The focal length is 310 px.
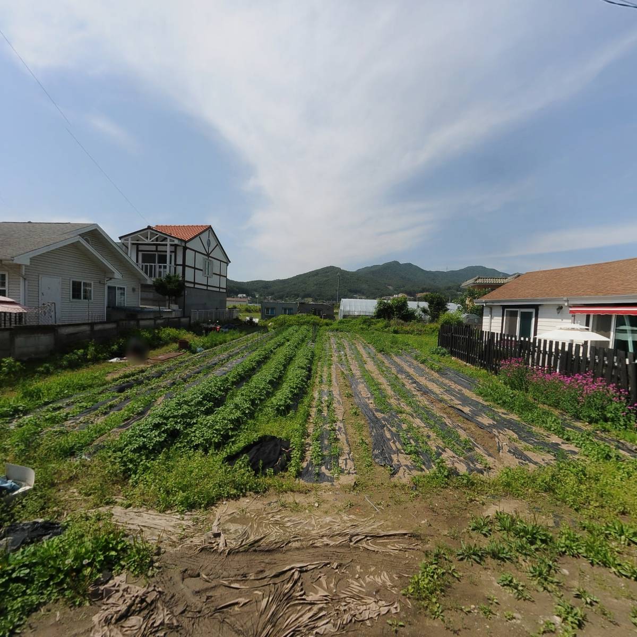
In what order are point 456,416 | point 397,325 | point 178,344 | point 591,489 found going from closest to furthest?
point 591,489, point 456,416, point 178,344, point 397,325

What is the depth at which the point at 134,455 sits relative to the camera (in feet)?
15.5

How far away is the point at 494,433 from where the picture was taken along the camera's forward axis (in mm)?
6234

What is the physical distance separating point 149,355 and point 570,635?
1517cm

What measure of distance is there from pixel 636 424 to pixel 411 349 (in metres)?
12.0

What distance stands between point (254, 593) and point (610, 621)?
282 centimetres

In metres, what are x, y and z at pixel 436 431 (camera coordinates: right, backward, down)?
(2.45, -6.34, 2.35)

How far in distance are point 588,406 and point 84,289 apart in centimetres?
2115

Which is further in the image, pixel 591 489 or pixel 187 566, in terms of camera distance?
pixel 591 489

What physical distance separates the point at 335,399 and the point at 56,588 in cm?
648

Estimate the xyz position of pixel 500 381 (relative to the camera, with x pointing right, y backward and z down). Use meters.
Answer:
(5.93, -9.97, 2.07)

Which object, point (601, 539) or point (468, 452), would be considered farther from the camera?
point (468, 452)

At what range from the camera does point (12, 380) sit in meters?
8.77

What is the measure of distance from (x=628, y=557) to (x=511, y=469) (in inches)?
70.1

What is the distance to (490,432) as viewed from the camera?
6.33 metres

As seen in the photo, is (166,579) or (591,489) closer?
(166,579)

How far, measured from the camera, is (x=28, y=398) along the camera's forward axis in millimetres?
7355

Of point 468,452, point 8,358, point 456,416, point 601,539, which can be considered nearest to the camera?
point 601,539

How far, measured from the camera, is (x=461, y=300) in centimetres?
3625

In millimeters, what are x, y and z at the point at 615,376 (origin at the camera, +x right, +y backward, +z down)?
(6774, -6973, 1314)

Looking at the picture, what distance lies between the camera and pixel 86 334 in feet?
41.3

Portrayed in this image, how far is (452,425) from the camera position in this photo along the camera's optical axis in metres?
6.74

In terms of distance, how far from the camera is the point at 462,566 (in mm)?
2939
